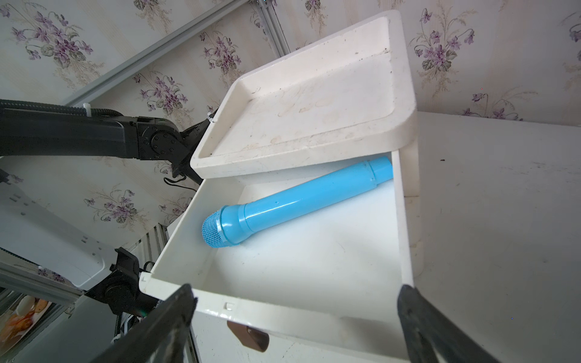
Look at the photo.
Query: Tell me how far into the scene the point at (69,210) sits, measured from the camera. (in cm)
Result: 56.9 centimeters
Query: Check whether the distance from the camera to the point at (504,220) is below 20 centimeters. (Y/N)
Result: N
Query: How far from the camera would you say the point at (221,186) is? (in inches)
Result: 11.5 inches
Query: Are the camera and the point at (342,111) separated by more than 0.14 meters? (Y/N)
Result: Y
